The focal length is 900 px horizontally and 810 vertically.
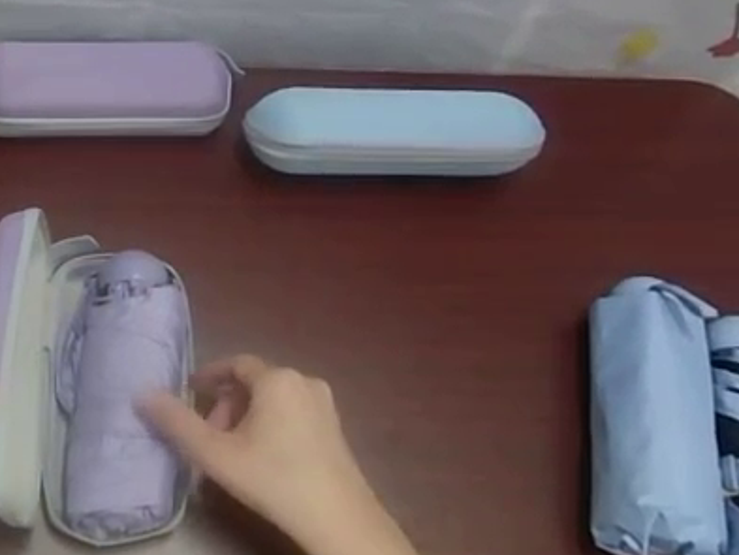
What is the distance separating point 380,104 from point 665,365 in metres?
0.23

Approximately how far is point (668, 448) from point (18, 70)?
44.6cm

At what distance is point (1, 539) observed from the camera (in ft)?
1.54

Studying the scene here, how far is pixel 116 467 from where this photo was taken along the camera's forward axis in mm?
461

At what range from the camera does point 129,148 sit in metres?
0.61

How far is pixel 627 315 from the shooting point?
60.4 centimetres

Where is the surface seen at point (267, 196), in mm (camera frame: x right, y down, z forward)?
(-67, -60, 621)

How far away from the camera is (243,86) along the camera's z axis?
26.50 inches

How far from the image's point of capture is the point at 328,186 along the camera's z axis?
2.077ft

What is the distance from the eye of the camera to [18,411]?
1.568 feet

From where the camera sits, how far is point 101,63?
56.4cm

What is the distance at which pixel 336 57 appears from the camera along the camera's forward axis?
0.69 m

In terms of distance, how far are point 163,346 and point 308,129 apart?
0.642ft

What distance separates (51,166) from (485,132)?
0.30m

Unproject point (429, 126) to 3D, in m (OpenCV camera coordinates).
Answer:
(0.041, -0.111, 0.620)

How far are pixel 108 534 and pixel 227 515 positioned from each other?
0.241ft

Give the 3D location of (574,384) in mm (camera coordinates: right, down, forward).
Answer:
(118, 68, 618)
